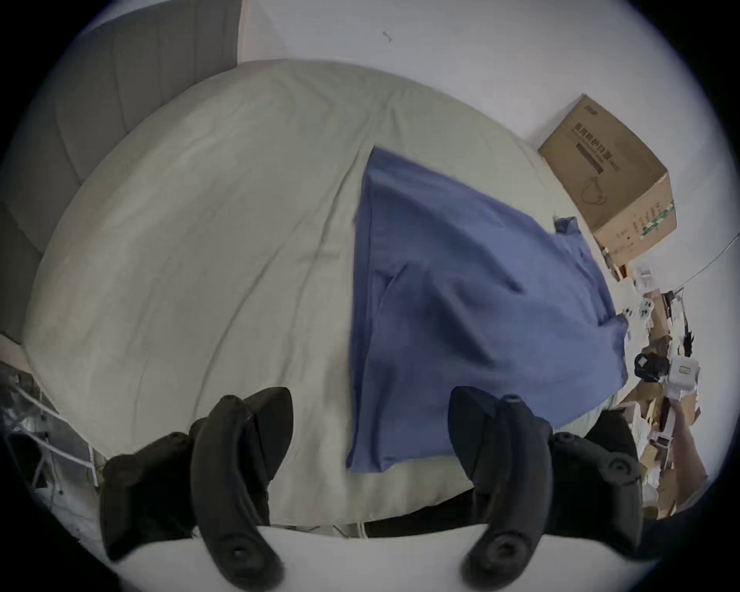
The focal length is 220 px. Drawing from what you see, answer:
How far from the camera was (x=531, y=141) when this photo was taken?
75.0 centimetres

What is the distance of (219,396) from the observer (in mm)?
120

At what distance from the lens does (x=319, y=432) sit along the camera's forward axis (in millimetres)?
131

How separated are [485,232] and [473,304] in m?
0.091

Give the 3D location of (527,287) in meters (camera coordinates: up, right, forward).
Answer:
(0.011, 0.186, 0.217)

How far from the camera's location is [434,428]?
14.7 cm

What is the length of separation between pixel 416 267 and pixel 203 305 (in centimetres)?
18.4

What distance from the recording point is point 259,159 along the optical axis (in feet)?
0.677

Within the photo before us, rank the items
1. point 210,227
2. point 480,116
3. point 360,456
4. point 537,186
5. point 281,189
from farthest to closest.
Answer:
1. point 480,116
2. point 537,186
3. point 281,189
4. point 210,227
5. point 360,456

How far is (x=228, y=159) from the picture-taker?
0.642 ft

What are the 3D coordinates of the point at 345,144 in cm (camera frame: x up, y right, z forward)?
(20.9, -3.5, 25.3)

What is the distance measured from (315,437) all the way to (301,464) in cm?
2.3

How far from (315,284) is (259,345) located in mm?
64

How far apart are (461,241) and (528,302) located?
0.107 meters

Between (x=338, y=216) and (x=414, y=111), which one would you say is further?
(x=414, y=111)

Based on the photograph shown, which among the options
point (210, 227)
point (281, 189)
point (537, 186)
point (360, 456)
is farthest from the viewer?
point (537, 186)

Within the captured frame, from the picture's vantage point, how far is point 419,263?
0.651 ft

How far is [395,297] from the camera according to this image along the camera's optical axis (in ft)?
0.605

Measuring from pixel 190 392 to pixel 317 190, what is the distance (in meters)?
0.217

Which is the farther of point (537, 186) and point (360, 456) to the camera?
point (537, 186)

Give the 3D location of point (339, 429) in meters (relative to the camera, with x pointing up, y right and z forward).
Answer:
(-0.093, -0.022, 0.135)

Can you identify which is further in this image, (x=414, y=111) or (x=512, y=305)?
(x=414, y=111)

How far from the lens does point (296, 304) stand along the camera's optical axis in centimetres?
16.1
